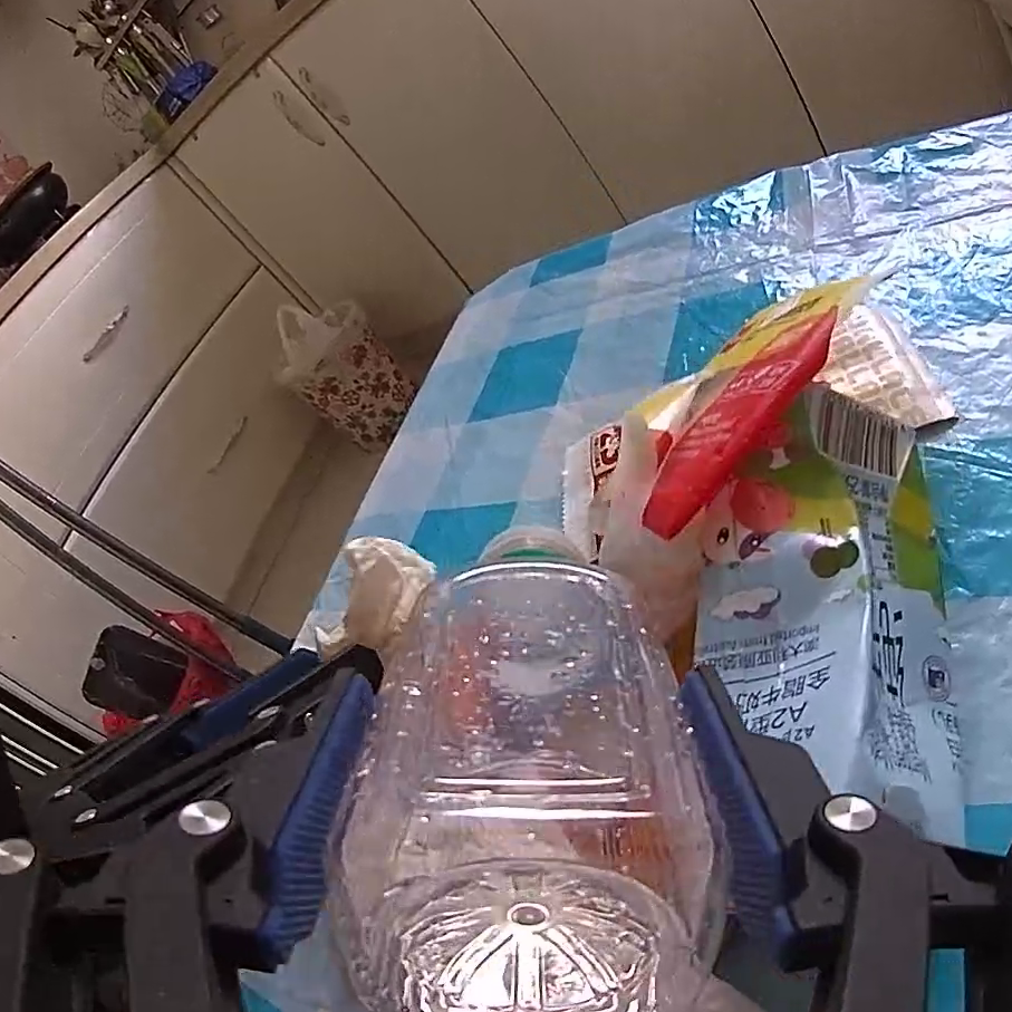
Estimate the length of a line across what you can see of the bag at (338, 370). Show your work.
Physical size ≈ 17.9 cm
Edges: (311, 405), (370, 331)
Size in pixels = √((370 − 311)² + (405 − 331)²) = 95 px
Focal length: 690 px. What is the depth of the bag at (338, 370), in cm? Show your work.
Depth = focal length × physical size / size in pixels = 690 × 17.9 / 95 = 130.0 cm
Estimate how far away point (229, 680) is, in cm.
77.9
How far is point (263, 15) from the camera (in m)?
1.192
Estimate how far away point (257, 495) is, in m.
1.279
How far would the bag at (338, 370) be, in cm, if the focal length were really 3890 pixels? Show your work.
Depth = focal length × physical size / size in pixels = 3890 × 17.9 / 95 = 733.0 cm
